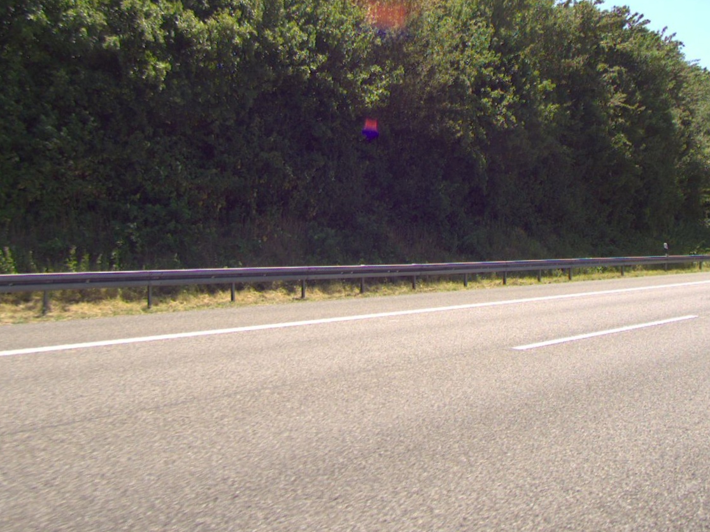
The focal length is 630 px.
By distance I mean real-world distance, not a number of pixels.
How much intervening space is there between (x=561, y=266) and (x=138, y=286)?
17352 millimetres

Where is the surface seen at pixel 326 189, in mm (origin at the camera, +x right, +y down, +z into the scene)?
(-947, -2411, 20573)

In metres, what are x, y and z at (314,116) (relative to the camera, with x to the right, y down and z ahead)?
(-1.36, -4.88, 21.10)

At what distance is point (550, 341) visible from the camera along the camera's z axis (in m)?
8.96

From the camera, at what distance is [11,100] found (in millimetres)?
16498

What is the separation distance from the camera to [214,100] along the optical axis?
18.0 m

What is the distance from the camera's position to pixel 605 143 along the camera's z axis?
106 ft

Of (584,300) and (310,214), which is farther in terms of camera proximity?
(310,214)

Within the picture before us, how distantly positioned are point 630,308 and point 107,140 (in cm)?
1295

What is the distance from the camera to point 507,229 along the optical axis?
28.3m

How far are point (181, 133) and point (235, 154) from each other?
1.65m

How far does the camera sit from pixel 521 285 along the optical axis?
1874 centimetres

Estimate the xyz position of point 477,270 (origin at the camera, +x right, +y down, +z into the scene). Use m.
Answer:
(4.44, 0.15, 22.91)

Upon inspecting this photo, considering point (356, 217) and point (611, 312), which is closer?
point (611, 312)

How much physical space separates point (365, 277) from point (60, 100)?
8.97 metres

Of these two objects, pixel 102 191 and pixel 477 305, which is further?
pixel 102 191

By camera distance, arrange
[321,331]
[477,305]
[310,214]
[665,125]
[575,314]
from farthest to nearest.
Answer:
[665,125] → [310,214] → [477,305] → [575,314] → [321,331]

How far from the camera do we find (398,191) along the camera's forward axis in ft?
77.4

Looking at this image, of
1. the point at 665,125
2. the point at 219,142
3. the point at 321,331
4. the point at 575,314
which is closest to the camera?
the point at 321,331

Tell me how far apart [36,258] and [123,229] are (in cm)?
210

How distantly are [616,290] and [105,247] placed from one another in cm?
1343

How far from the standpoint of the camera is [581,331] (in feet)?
32.4

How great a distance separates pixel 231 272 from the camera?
1415 centimetres
